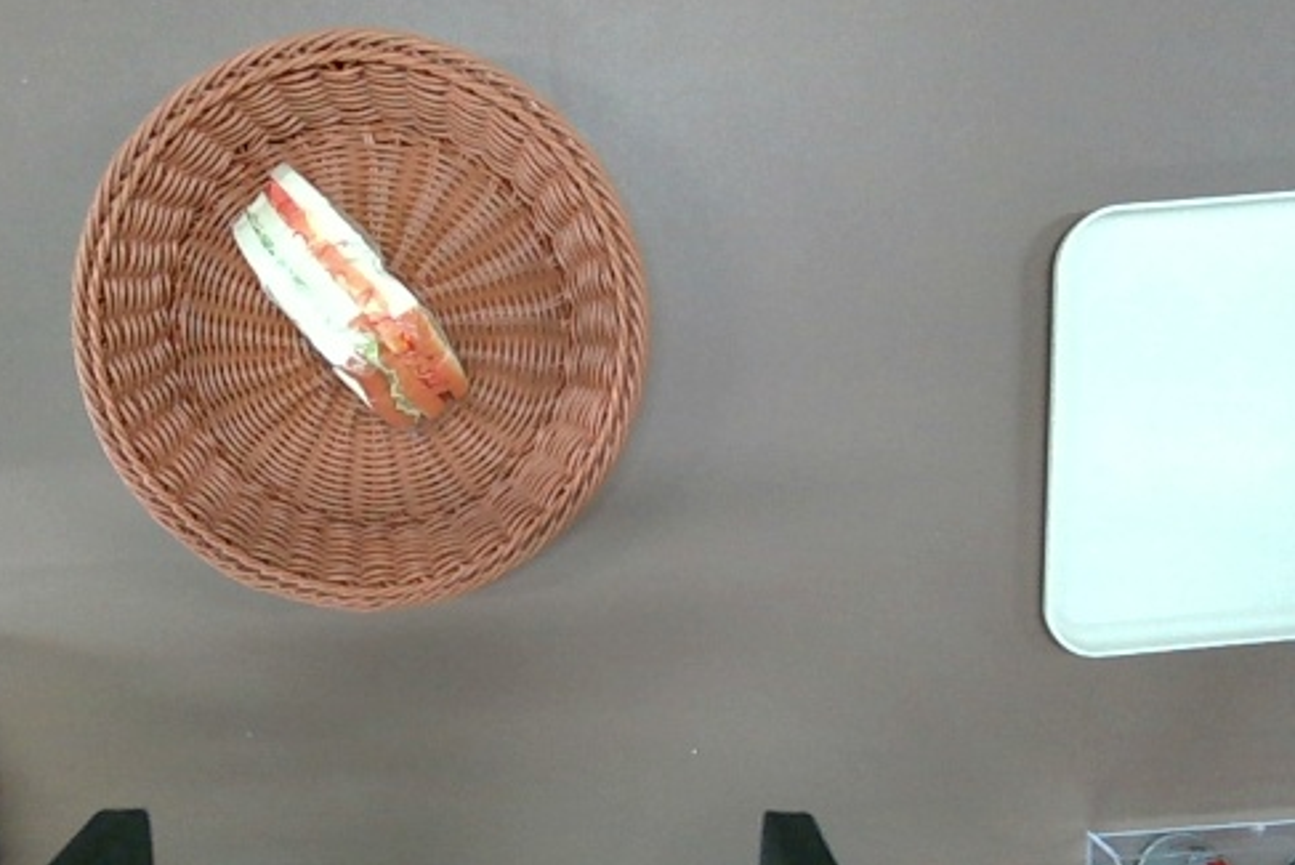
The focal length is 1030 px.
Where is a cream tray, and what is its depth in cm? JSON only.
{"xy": [1216, 419], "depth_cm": 60.1}
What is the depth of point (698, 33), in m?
0.550
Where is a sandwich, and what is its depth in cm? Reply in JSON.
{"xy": [352, 299], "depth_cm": 46.6}
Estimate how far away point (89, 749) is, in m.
0.633
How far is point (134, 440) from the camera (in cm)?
54.1
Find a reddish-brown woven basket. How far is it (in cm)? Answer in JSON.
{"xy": [190, 488], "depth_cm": 55.8}
